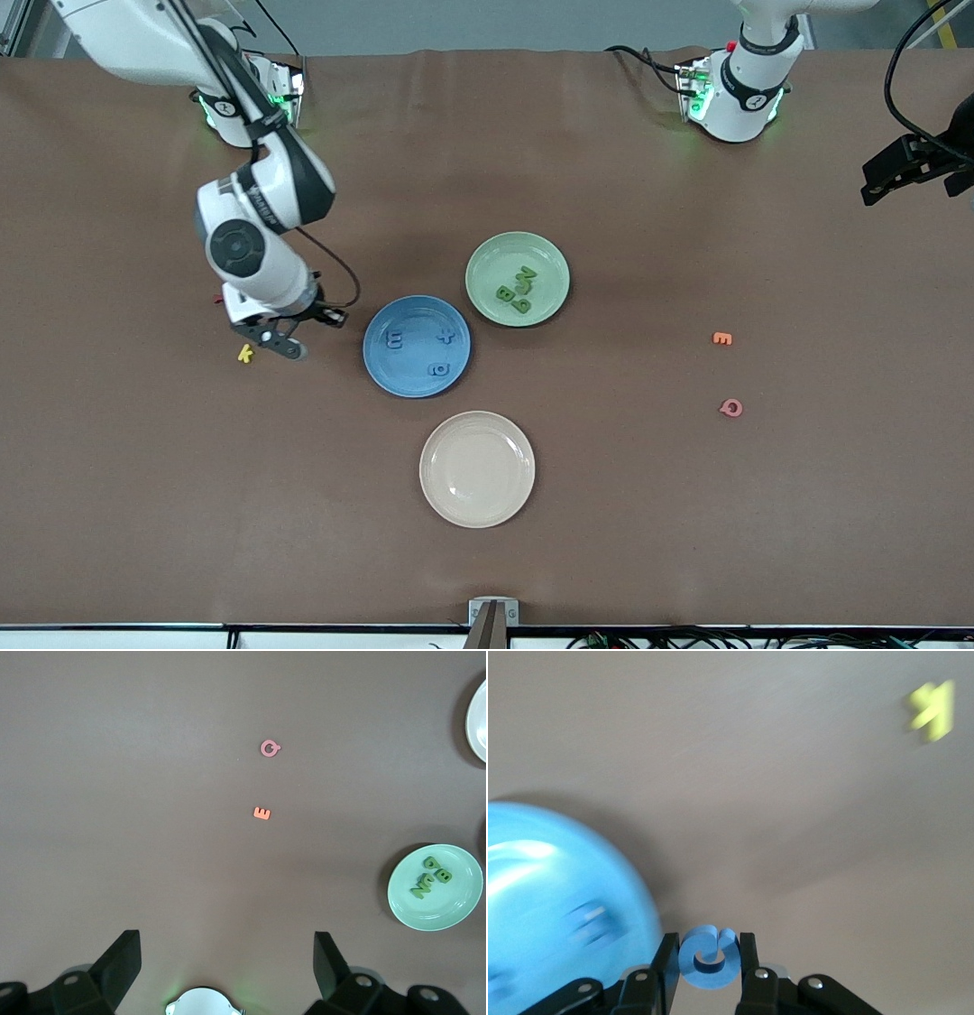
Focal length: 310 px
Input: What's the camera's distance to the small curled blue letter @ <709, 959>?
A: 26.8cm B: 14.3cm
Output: B
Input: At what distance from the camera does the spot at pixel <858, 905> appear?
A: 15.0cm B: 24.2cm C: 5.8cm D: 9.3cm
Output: B
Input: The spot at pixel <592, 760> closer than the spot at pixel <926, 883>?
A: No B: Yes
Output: B
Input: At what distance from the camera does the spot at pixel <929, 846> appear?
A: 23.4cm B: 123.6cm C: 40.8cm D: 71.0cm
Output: A
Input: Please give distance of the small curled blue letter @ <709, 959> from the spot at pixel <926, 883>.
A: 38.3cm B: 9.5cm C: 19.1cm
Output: C
